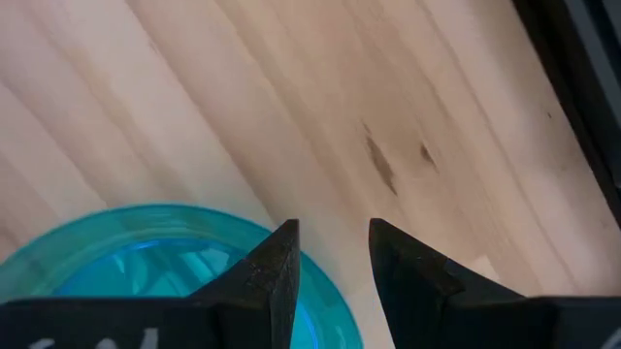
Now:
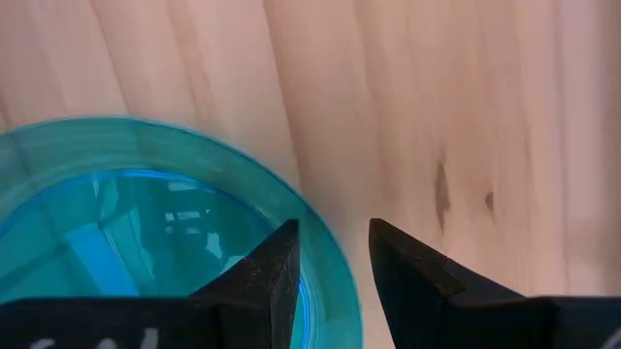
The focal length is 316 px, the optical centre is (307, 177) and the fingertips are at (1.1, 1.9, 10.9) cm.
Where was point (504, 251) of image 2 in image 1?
[458, 196]
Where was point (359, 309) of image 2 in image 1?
[341, 295]
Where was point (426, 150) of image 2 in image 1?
[352, 131]
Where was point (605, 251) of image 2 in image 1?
[546, 149]
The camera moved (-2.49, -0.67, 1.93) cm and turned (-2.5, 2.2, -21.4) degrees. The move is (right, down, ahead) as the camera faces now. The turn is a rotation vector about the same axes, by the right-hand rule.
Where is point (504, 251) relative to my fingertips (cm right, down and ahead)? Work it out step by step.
Match in image 1: (458, 196)
Lens distortion: small
With the camera's turn undone = (458, 196) rotated by (2.5, -2.2, 21.4) degrees = (429, 233)
Shift in x = 429 − 504 = -75 px
Pixels from centre = 429 − 307 = 122 px
Depth = (focal length × move right − pixels from centre × move ahead) / shift = (316 × (-2.49) − 122 × 1.93) / (-75) = (-786.84 − 235.46) / (-75) = -1022.3 / (-75) = 13.6 cm
Right of the camera = (x − centre x) × depth / focal length = (504 − 307) × 13.6 / 316 = 8.5 cm
Down from the camera = (y − centre y) × depth / focal length = (251 − 177) × 13.6 / 316 = 3.2 cm
Offset = (right, down, depth) − fingertips = (8.5, 3.2, 13.6) − (1.1, 1.9, 10.9) = (7.4, 1.3, 2.7) cm
Between the fingers? no
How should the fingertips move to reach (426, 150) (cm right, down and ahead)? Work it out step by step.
Match in image 1: (352, 131)
Lens distortion: small
With the camera's turn undone = (352, 131) rotated by (2.5, -2.2, 21.4) degrees = (356, 135)
Shift in x = 356 − 426 = -70 px
Pixels from centre = 356 − 307 = 49 px
Depth = (focal length × move right − pixels from centre × move ahead) / shift = (316 × (-2.49) − 49 × 1.93) / (-70) = (-786.84 − 94.57) / (-70) = -881.41 / (-70) = 12.6 cm
Right of the camera = (x − centre x) × depth / focal length = (426 − 307) × 12.6 / 316 = 4.7 cm
Down from the camera = (y − centre y) × depth / focal length = (150 − 177) × 12.6 / 316 = -1.1 cm
Offset = (right, down, depth) − fingertips = (4.7, -1.1, 12.6) − (1.1, 1.9, 10.9) = (3.6, -3.0, 1.7) cm
Between the fingers? no
